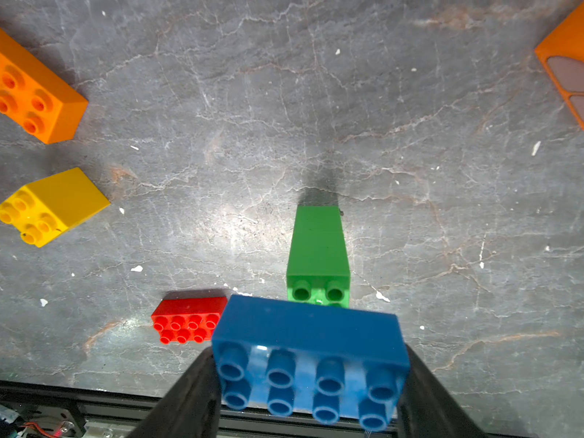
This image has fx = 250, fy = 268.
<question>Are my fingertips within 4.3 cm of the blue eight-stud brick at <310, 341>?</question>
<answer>yes</answer>
